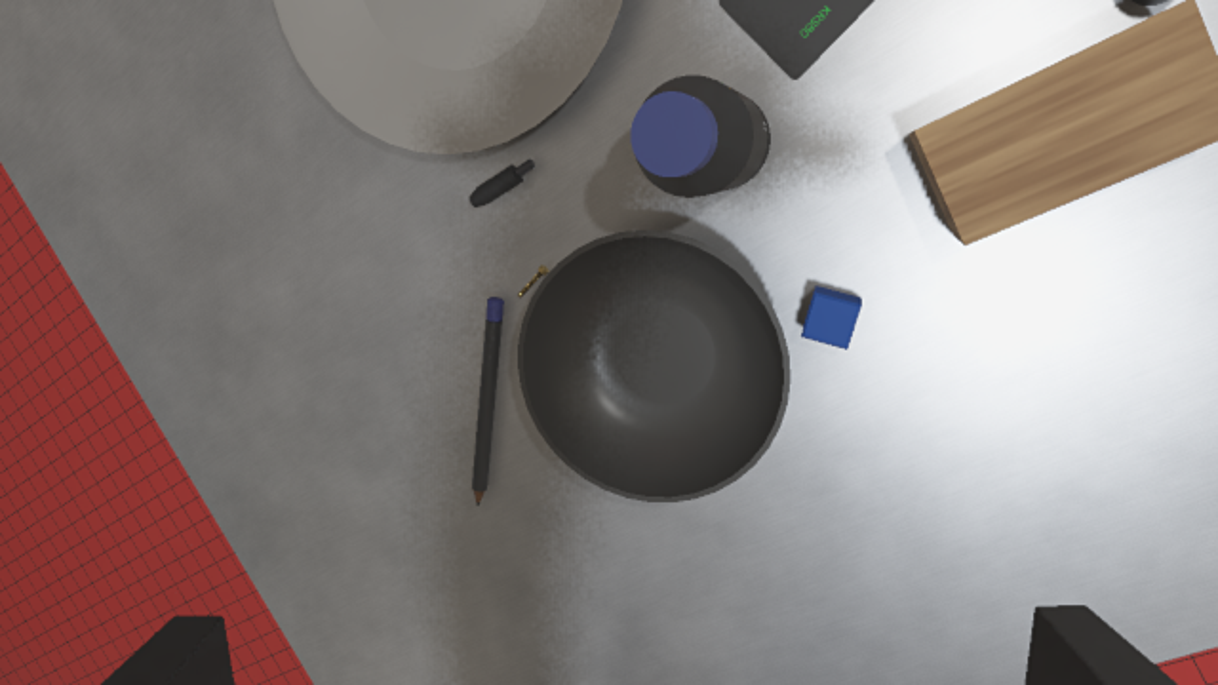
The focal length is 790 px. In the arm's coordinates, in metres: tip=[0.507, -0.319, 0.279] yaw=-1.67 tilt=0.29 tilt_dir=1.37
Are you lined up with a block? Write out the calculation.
Block: at (832, 318)
Going straight down, the gripper lands at: (800, 284)
Gap right in the image ≈ 0.016 m
Gap up in the image ≈ -0.013 m
Image right, in the arm's axes = (cos(yaw), sin(yaw)) = (cos(-1.67), sin(-1.67)) = (-0.099, -0.995)
Image up, in the arm's axes = (-sin(yaw), cos(yaw)) = (0.995, -0.099)
Move = gap right × image right + gap up × image up = 0.016 × (-0.099, -0.995) + (-0.013) × (0.995, -0.099) = (-0.015, -0.015) m
New position = tip + move = (0.507, -0.319) + (-0.015, -0.015) = (0.492, -0.334) m
Distance to move = √((-0.015)² + (-0.015)²) = 0.021 m
Lined up (within 0.02 m)? 0.021 ≥ 0.02, so no
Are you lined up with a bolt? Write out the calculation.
Bolt: at (541, 271)
Going straight down, the gripper lands at: (800, 284)
Gap right in the image ≈ -0.137 m
Gap up in the image ≈ 0.004 m
Image right, in the arm's axes = (cos(yaw), sin(yaw)) = (cos(-1.67), sin(-1.67)) = (-0.099, -0.995)
Image up, in the arm's axes = (-sin(yaw), cos(yaw)) = (0.995, -0.099)
Move = gap right × image right + gap up × image up = -0.137 × (-0.099, -0.995) + 0.004 × (0.995, -0.099) = (0.018, 0.136) m
New position = tip + move = (0.507, -0.319) + (0.018, 0.136) = (0.525, -0.183) m
Distance to move = √(0.018² + 0.136²) = 0.137 m
Lined up (within 0.02 m)? 0.137 ≥ 0.02, so no
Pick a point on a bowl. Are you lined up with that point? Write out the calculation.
Bowl: at (653, 366)
Going straight down, the gripper lands at: (800, 284)
Gap right in the image ≈ -0.075 m
Gap up in the image ≈ -0.046 m
Image right, in the arm's axes = (cos(yaw), sin(yaw)) = (cos(-1.67), sin(-1.67)) = (-0.099, -0.995)
Image up, in the arm's axes = (-sin(yaw), cos(yaw)) = (0.995, -0.099)
Move = gap right × image right + gap up × image up = -0.075 × (-0.099, -0.995) + (-0.046) × (0.995, -0.099) = (-0.038, 0.079) m
New position = tip + move = (0.507, -0.319) + (-0.038, 0.079) = (0.469, -0.240) m
Distance to move = √((-0.038)² + 0.079²) = 0.088 m
Lined up (within 0.02 m)? 0.088 ≥ 0.02, so no
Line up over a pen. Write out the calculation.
Pen: at (488, 396)
Going straight down, the gripper lands at: (800, 284)
Gap right in the image ≈ -0.171 m
Gap up in the image ≈ -0.067 m
Image right, in the arm's axes = (cos(yaw), sin(yaw)) = (cos(-1.67), sin(-1.67)) = (-0.099, -0.995)
Image up, in the arm's axes = (-sin(yaw), cos(yaw)) = (0.995, -0.099)
Move = gap right × image right + gap up × image up = -0.171 × (-0.099, -0.995) + (-0.067) × (0.995, -0.099) = (-0.050, 0.177) m
New position = tip + move = (0.507, -0.319) + (-0.050, 0.177) = (0.457, -0.142) m
Distance to move = √((-0.050)² + 0.177²) = 0.184 m
Already lined up (within 0.02 m)? 0.184 ≥ 0.02, so no
